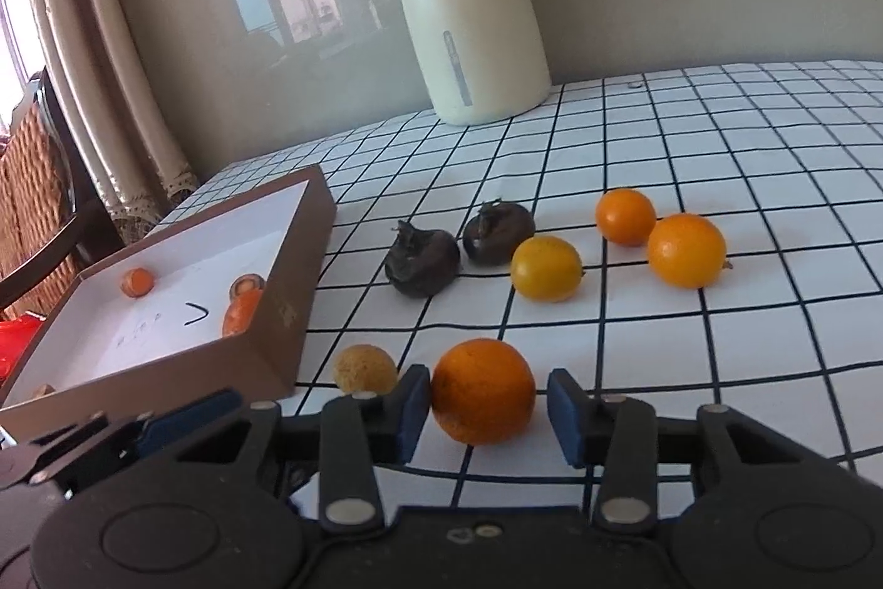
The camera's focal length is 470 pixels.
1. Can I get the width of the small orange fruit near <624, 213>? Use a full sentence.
The real-world width of the small orange fruit near <624, 213> is close to 31 millimeters.
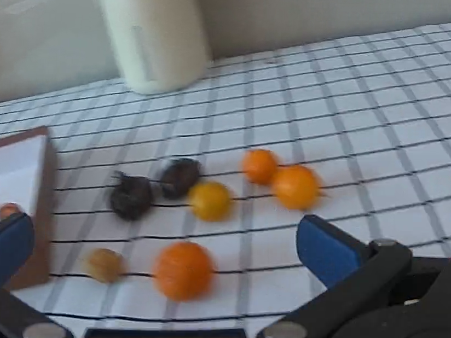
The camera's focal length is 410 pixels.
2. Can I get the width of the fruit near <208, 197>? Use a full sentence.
The real-world width of the fruit near <208, 197> is close to 33 millimeters.
